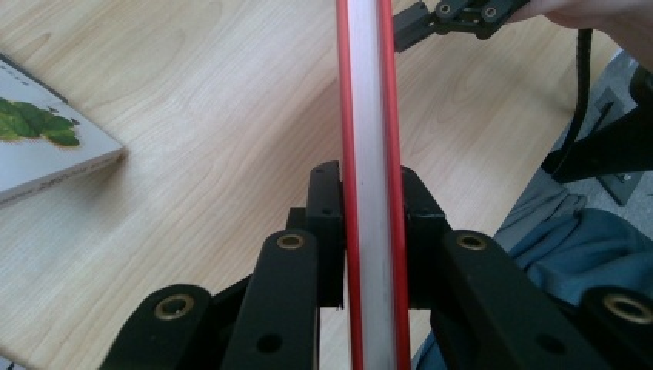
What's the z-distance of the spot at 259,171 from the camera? 11.4 inches
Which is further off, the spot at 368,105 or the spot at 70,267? The spot at 70,267
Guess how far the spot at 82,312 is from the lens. 9.6 inches
